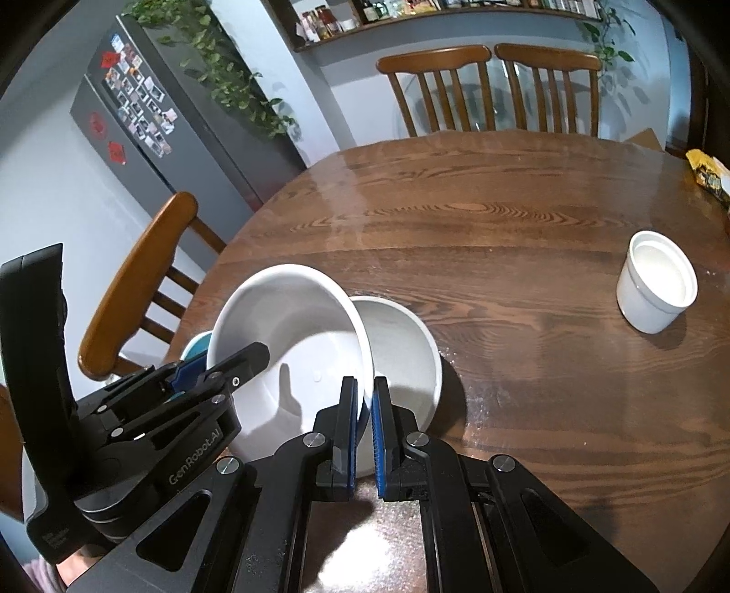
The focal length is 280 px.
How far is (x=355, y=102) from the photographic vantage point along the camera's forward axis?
1.097m

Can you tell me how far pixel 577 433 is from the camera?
0.156m

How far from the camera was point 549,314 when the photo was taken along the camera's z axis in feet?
0.710

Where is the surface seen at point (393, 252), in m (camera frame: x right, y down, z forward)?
(0.036, -0.070, 0.324)

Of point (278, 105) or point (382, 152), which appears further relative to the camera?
point (278, 105)

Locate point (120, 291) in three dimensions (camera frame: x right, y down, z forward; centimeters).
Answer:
(-45.8, -3.9, 38.6)

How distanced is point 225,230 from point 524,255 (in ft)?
4.607

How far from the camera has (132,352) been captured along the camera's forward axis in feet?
4.099

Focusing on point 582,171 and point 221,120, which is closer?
point 582,171

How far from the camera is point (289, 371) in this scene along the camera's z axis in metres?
0.184

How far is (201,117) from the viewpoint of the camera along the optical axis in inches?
30.11

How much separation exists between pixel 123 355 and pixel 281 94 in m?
1.617

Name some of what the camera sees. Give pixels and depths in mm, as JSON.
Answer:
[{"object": "smaller white bowl", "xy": [405, 346], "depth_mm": 217}, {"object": "large bowl", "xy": [292, 346], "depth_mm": 185}]

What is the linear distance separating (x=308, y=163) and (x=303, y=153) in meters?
0.071

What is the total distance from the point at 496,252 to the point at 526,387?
0.147 meters

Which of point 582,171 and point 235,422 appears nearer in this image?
point 235,422

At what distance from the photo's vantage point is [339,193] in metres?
0.445

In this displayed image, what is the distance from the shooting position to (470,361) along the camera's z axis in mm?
224
